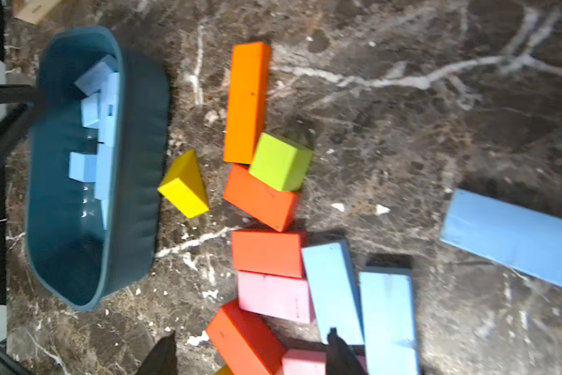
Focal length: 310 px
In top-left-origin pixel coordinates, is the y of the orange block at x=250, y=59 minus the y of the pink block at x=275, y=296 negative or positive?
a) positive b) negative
b
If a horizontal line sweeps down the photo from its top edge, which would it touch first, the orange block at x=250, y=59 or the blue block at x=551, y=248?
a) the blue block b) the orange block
b
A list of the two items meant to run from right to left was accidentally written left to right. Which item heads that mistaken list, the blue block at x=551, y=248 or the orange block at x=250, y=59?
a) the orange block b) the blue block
a
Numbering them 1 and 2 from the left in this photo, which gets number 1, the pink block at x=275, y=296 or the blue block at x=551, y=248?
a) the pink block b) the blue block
a
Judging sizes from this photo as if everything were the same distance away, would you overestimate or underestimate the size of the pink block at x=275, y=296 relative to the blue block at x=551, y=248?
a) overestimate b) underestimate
b
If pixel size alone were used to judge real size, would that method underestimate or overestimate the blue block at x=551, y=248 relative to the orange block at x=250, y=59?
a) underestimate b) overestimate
b
